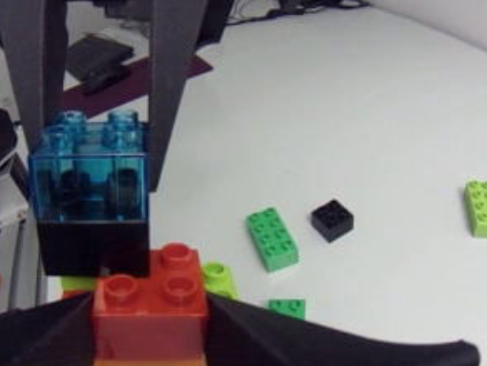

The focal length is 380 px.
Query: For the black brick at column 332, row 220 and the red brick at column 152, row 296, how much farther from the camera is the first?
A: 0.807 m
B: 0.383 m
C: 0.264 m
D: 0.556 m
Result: C
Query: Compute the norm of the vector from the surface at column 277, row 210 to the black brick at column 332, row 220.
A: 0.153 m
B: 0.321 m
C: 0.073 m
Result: C
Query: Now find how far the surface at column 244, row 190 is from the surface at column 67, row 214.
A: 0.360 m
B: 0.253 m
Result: A
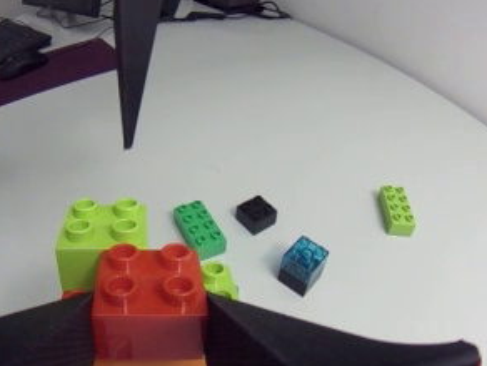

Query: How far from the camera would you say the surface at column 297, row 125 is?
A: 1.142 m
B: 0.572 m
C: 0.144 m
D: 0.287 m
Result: B
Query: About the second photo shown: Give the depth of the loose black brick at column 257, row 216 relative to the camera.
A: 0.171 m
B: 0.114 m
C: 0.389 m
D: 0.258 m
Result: C
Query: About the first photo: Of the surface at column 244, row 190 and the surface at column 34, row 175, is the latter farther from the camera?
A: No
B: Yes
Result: A
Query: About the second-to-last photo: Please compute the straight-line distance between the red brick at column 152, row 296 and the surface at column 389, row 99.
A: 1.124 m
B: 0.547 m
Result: B
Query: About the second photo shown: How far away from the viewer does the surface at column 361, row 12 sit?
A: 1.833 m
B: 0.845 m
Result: B
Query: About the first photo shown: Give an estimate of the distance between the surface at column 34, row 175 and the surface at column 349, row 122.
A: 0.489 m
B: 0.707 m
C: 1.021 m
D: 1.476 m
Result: A
